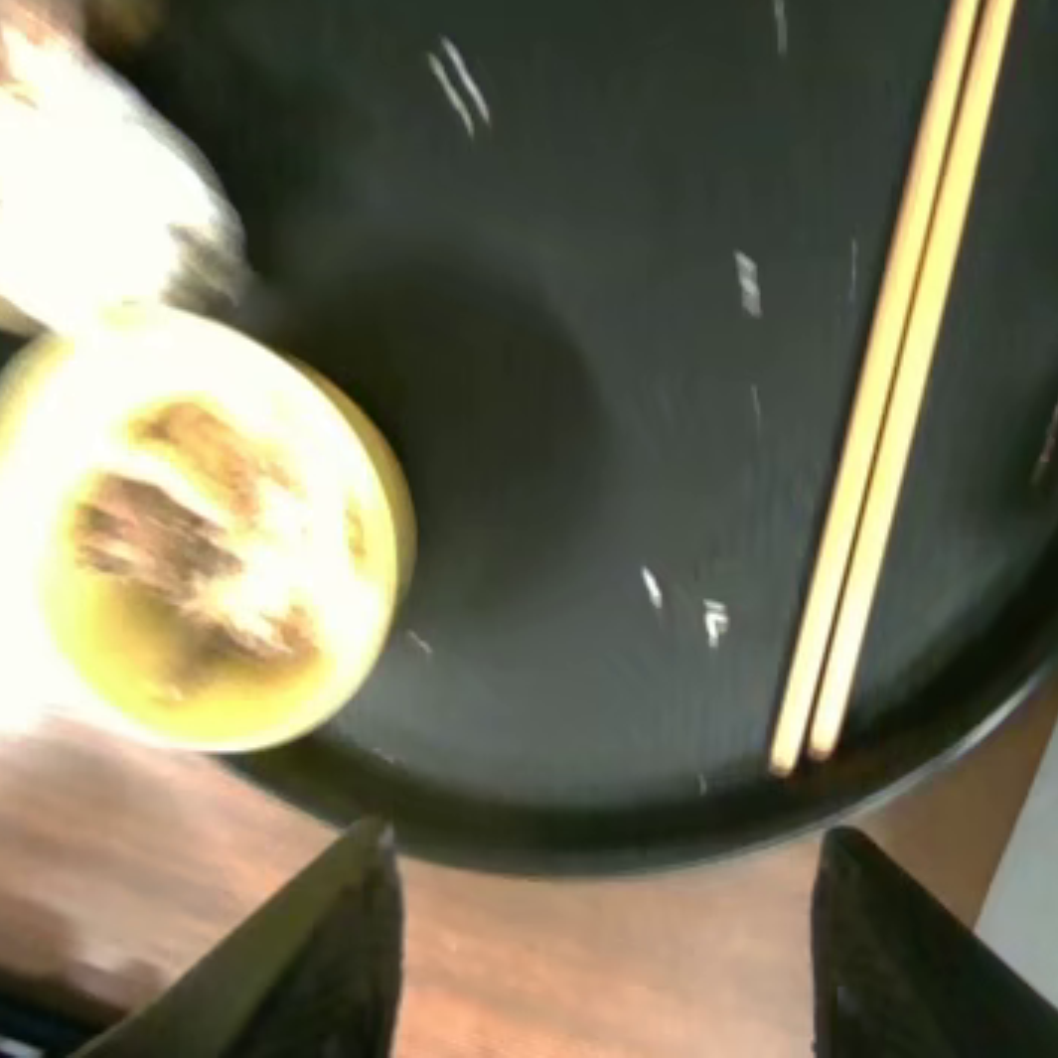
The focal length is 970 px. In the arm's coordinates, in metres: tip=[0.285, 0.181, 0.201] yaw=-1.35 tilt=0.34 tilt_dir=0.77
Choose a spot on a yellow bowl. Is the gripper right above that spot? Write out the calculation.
Yellow bowl: at (153, 356)
Where the gripper would land: (716, 534)
Gap right in the image ~ -0.169 m
Gap up in the image ~ 0.054 m
Image right, in the arm's axes = (cos(yaw), sin(yaw)) = (cos(-1.35), sin(-1.35)) = (0.219, -0.976)
Image up, in the arm's axes = (-sin(yaw), cos(yaw)) = (0.976, 0.219)
Move = gap right * image right + gap up * image up = -0.169 * (0.219, -0.976) + 0.054 * (0.976, 0.219) = (0.016, 0.177) m
Target = tip + move = (0.285, 0.181) + (0.016, 0.177) = (0.301, 0.358) m
Length of the move = sqrt(0.016**2 + 0.177**2) = 0.178 m
Lined up (within 0.02 m)? 0.178 >= 0.02, so no
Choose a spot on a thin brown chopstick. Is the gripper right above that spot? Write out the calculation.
Thin brown chopstick: at (952, 58)
Where the gripper would land: (716, 534)
Gap right in the image ~ 0.063 m
Gap up in the image ~ 0.139 m
Image right, in the arm's axes = (cos(yaw), sin(yaw)) = (cos(-1.35), sin(-1.35)) = (0.219, -0.976)
Image up, in the arm's axes = (-sin(yaw), cos(yaw)) = (0.976, 0.219)
Move = gap right * image right + gap up * image up = 0.063 * (0.219, -0.976) + 0.139 * (0.976, 0.219) = (0.149, -0.031) m
Target = tip + move = (0.285, 0.181) + (0.149, -0.031) = (0.434, 0.150) m
Length of the move = sqrt(0.149**2 + (-0.031)**2) = 0.152 m
Lined up (within 0.02 m)? 0.152 >= 0.02, so no
